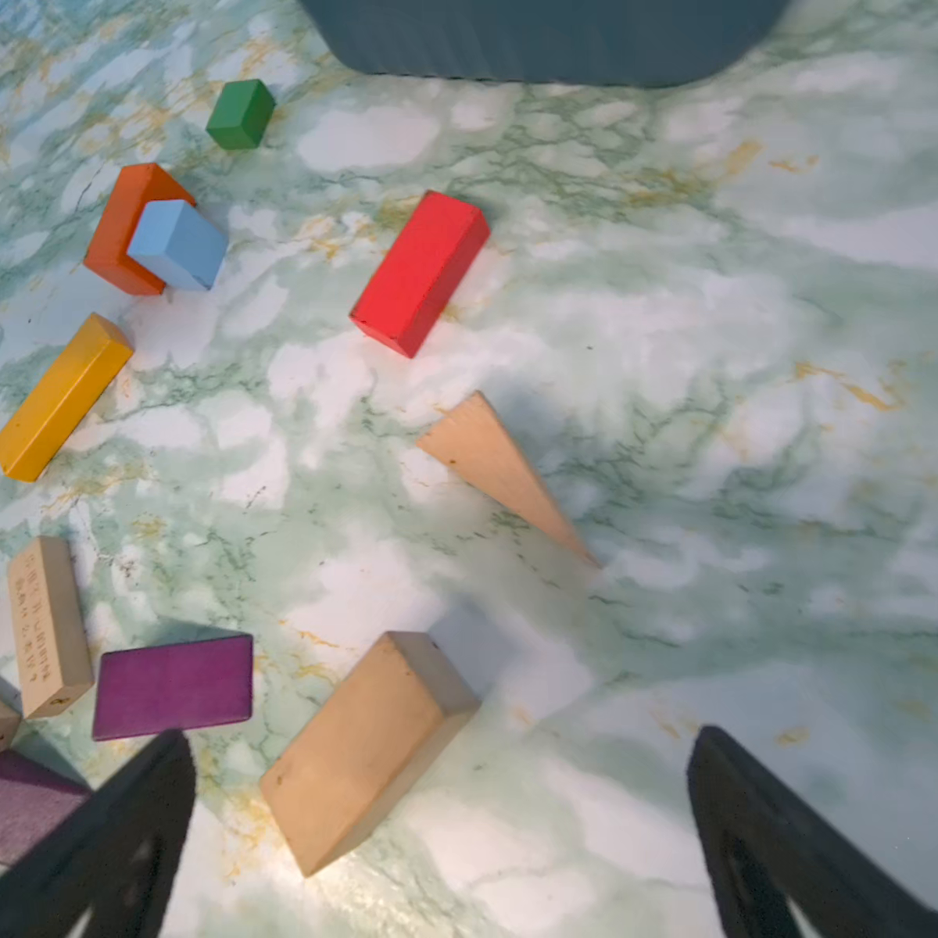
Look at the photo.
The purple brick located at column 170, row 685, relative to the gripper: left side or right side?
I'd say left.

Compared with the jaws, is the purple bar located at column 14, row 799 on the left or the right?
Left, judging by the image.

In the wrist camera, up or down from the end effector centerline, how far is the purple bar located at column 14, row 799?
Estimate: 4.8 inches down.

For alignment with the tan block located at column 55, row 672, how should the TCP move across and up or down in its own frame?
Shift 6.3 inches left and 3.5 inches down.

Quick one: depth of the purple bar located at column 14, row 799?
About 8.3 inches.

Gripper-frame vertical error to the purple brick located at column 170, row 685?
Shift 2.8 inches down.

